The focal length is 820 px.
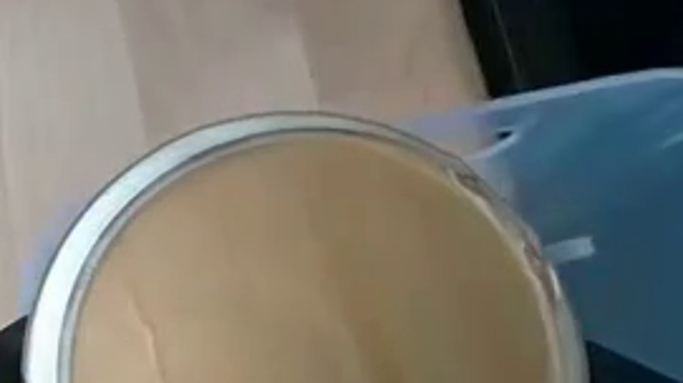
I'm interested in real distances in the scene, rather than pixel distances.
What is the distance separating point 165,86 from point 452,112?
79 mm

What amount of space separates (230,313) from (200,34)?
0.146 meters

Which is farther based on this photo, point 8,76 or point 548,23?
point 548,23

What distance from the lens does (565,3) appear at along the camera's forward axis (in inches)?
9.97

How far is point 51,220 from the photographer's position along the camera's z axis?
196 mm

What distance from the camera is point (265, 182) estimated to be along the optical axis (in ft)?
0.296

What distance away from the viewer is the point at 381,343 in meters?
0.088

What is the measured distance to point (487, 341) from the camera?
0.291 feet

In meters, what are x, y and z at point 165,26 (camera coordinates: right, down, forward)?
(-0.048, -0.044, 0.216)

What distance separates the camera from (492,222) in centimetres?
9.3

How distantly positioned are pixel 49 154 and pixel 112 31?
0.038 m

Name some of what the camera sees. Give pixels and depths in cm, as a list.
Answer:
- round jar (306,374): 8.6 cm

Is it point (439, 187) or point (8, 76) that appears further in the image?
point (8, 76)

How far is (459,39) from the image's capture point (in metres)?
0.241

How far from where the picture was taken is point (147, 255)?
85 mm

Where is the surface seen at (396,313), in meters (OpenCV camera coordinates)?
(0.005, 0.013, 0.089)

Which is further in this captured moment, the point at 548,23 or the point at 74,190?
the point at 548,23

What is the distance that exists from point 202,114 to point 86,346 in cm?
13.8
